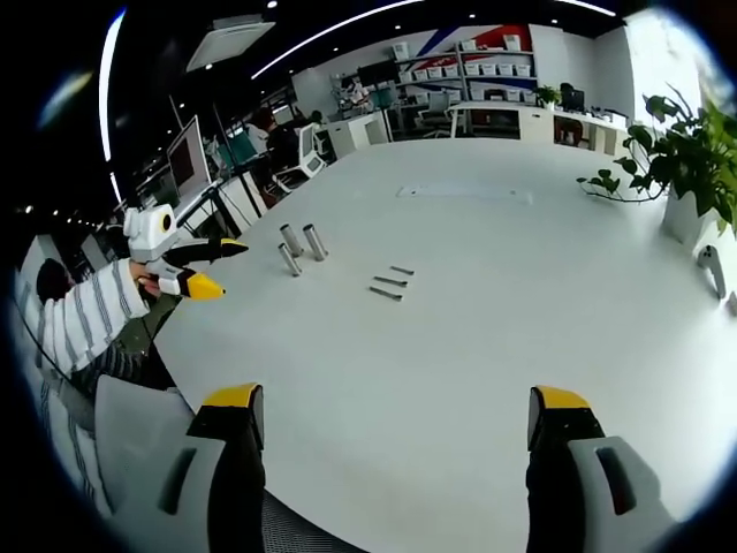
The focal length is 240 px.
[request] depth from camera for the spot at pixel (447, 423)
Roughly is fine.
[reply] Looks like 19 centimeters.
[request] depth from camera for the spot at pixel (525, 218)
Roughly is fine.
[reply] Looks like 37 centimeters.
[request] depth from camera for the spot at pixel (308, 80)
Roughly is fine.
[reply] Looks like 414 centimeters.
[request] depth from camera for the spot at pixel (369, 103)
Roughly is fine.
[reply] Looks like 351 centimeters.
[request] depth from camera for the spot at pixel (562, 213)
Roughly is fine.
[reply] Looks like 36 centimeters.
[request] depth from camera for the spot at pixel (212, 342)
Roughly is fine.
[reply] Looks like 33 centimeters.
